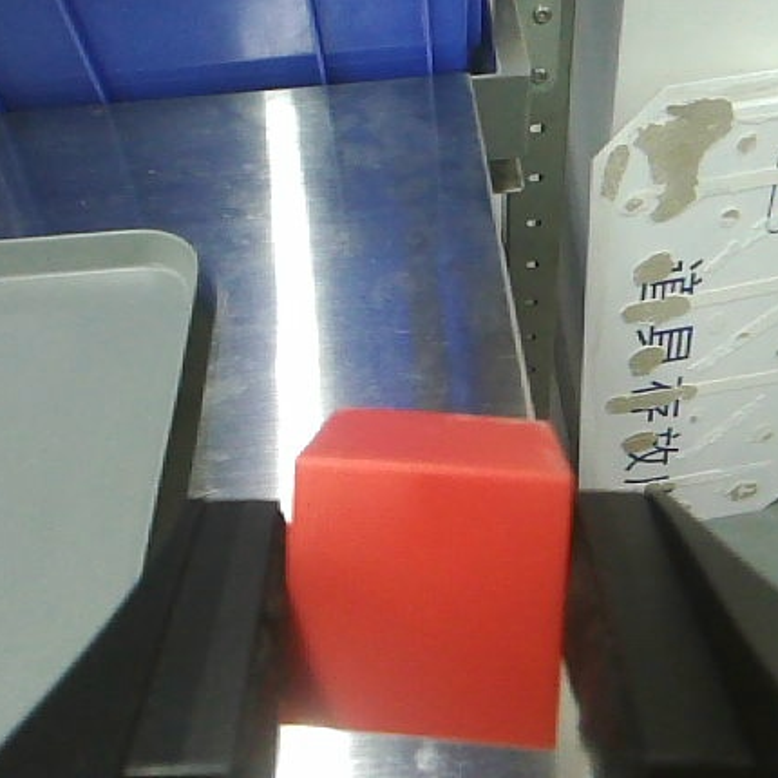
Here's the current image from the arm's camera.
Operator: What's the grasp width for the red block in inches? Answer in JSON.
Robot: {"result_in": 1.2}
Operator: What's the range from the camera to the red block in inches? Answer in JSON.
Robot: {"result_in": 4.0}
